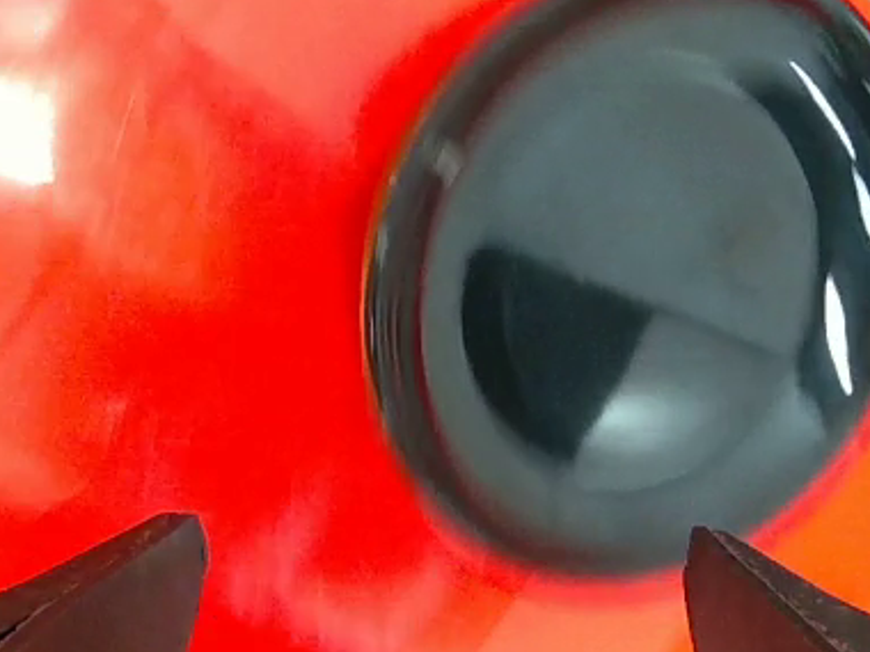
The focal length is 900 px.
1. I need to line up with the red plastic bin at (88,227). How far sideways? Answer in a sentence.
In the left-right direction, the red plastic bin at (88,227) is displaced from the claw by 2.9 inches left.
2. I need to line up with the glossy black plate at (658,252). How far sideways? Answer in a sentence.
In the left-right direction, the glossy black plate at (658,252) is displaced from the claw by 2.0 inches right.
3. How far forward along the approach axis does the glossy black plate at (658,252) sit relative to the gripper's fingertips? Answer in a sentence.
The forward distance from the fingertips along the approach axis to the glossy black plate at (658,252) is 3.7 inches.
4. Along the approach vector, what's the offset from the TCP to the red plastic bin at (88,227)? Answer in a sentence.
The approach-axis offset between the TCP and the red plastic bin at (88,227) is 2.7 inches.
